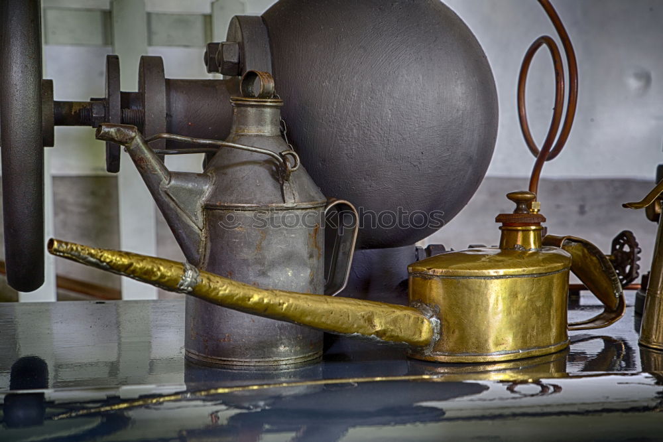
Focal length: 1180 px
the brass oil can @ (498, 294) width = 9.6 centimetres.
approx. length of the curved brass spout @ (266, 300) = 27.9 centimetres.
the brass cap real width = 3.6 centimetres.
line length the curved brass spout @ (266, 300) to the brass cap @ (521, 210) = 24.8 centimetres.
